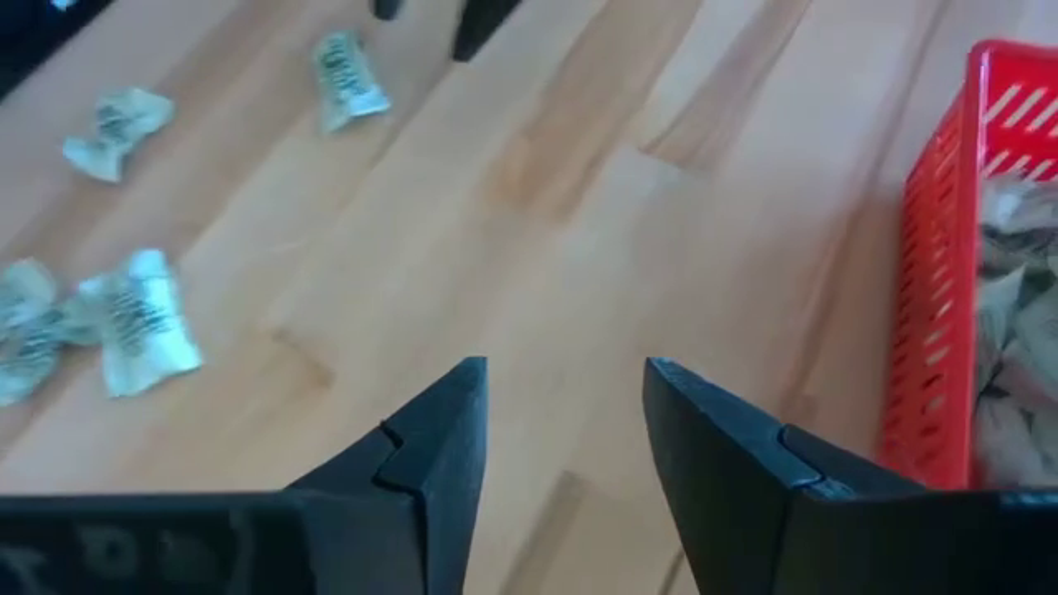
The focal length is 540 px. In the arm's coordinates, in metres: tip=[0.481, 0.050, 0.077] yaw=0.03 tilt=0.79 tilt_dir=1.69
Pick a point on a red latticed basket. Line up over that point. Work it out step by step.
Red latticed basket: at (1019, 81)
Spot straight below the gripper: (577, 448)
Offset right in the picture ≈ 0.146 m
Offset up in the picture ≈ 0.107 m
Picture right, in the arm's axes = (cos(yaw), sin(yaw)) = (cos(0.03), sin(0.03)) = (1.000, 0.030)
Picture up, in the arm's axes = (-sin(yaw), cos(yaw)) = (-0.030, 1.000)
Move = offset right · picture right + offset up · picture up = 0.146 · (1.000, 0.030) + 0.107 · (-0.030, 1.000) = (0.143, 0.111) m
Goal = tip + move = (0.481, 0.050) + (0.143, 0.111) = (0.624, 0.161) m
Length of the move = √(0.143² + 0.111²) = 0.181 m
Lined up before the move (within 0.02 m)? 0.181 ≥ 0.02, so no
